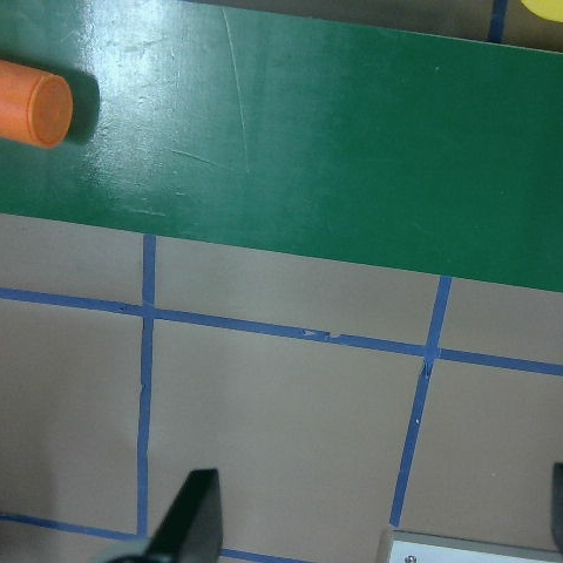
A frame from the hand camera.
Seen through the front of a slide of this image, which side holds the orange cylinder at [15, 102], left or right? left
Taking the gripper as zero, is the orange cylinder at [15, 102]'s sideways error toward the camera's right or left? left
